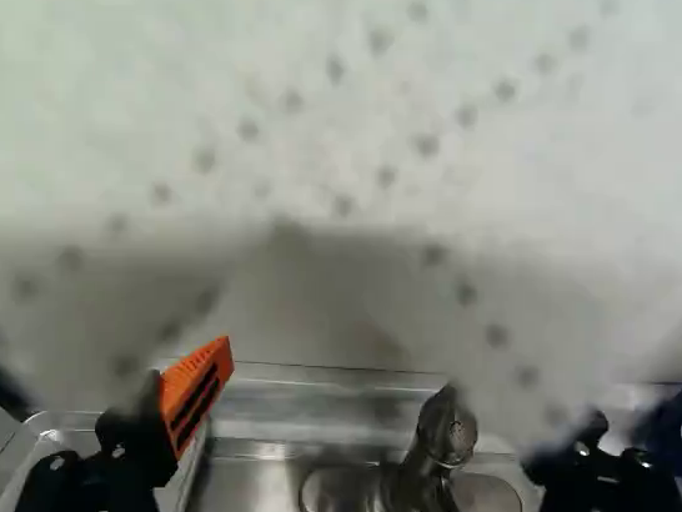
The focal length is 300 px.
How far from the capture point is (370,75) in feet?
0.627

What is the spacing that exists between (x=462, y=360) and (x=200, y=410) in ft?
1.007

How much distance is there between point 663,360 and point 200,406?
0.513 m

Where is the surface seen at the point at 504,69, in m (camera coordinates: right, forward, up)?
(0.101, 0.187, 0.115)

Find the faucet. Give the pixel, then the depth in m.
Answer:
(446, 443), 0.225 m

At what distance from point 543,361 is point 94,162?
490mm

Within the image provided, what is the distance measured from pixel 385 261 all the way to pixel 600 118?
0.181 meters

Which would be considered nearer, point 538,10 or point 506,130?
point 538,10

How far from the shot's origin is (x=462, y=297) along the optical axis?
0.295m

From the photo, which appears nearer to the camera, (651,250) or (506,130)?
(506,130)

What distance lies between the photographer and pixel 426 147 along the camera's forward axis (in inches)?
8.45

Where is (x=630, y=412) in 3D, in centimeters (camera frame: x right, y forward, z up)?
(37.3, 35.9, -20.2)

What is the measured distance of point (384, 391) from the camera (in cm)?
35.5

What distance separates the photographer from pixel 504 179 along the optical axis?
22.5 centimetres

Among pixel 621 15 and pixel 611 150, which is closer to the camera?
pixel 621 15

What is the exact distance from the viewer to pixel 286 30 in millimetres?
180

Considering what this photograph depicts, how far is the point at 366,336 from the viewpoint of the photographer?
333 mm

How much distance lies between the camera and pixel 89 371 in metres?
0.360
